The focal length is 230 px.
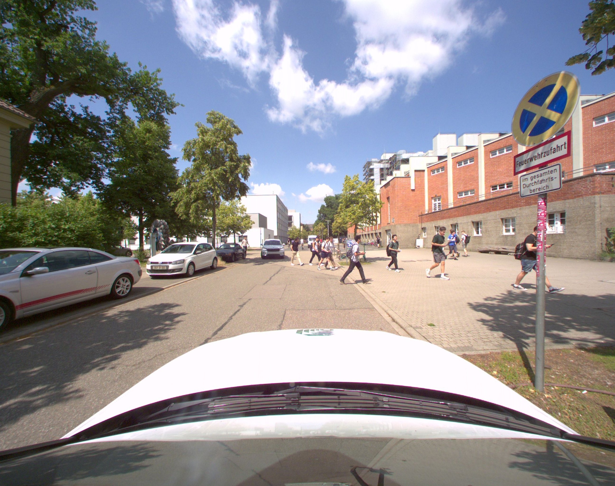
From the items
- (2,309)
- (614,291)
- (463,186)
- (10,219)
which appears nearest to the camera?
(2,309)

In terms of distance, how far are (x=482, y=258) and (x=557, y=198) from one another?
4.79m

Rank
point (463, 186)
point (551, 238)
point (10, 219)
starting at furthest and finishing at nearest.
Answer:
point (463, 186) > point (551, 238) > point (10, 219)

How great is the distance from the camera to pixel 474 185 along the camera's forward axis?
947 inches

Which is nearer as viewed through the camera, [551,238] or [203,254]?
[203,254]

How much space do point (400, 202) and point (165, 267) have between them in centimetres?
2695

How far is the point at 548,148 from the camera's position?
216 cm

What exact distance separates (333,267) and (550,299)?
26.6 ft

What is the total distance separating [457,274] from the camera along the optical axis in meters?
9.21

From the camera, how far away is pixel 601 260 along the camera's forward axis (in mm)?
10931

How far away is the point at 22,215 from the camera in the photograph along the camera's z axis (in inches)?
314

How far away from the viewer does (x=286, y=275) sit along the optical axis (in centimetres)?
1034

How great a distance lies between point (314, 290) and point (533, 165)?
5.78m

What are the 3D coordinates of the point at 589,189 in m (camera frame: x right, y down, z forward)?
(13.58, -2.52, 11.28)

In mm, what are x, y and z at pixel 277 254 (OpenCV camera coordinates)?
(-2741, 982, 18366)

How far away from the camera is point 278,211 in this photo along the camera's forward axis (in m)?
76.6

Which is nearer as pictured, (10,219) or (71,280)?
(71,280)

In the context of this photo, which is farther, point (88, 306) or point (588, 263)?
point (588, 263)

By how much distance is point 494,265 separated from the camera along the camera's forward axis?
11.7m

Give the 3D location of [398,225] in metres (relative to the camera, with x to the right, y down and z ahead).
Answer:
(10.89, -2.07, 29.06)

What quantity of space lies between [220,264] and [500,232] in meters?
19.5

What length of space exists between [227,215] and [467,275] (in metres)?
31.3

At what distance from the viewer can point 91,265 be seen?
17.6ft
